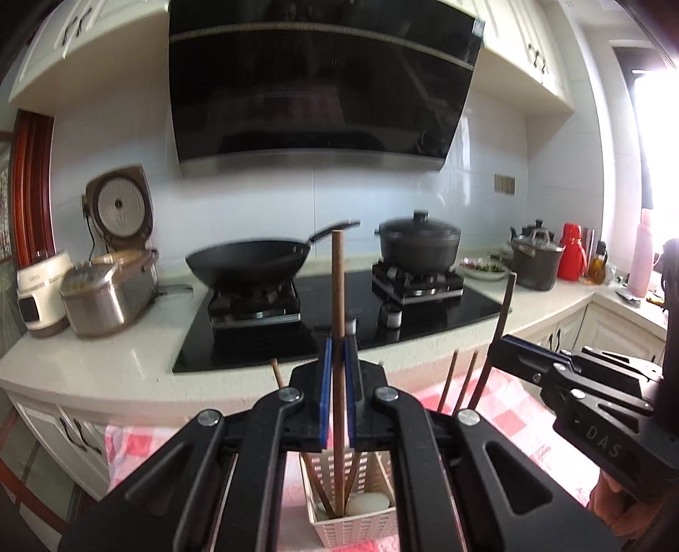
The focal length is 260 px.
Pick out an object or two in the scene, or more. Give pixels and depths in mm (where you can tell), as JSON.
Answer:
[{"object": "white perforated plastic basket", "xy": [361, 529]}, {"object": "brown wooden chopstick", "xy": [338, 323], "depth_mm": 122}]

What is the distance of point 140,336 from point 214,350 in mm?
236

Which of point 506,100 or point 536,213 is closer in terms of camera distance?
point 506,100

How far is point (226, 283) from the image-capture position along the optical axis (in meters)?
0.522

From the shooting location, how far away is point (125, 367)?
0.377 m

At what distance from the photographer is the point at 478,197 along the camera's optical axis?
1.068 meters

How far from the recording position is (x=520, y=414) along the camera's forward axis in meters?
0.368

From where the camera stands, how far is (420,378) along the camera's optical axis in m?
0.440

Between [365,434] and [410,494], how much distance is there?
26 mm

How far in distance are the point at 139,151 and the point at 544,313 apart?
137.7 cm

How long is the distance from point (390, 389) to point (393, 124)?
82.4 cm

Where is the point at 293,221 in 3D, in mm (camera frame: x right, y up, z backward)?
(-155, 198, -883)

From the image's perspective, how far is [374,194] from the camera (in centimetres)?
93.1

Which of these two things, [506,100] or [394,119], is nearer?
[394,119]

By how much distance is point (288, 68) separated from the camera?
0.506 m

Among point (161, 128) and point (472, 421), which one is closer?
point (472, 421)

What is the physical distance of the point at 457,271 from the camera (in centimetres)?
89.5

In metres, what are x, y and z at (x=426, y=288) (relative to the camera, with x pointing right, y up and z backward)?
(0.231, -0.024, -0.660)
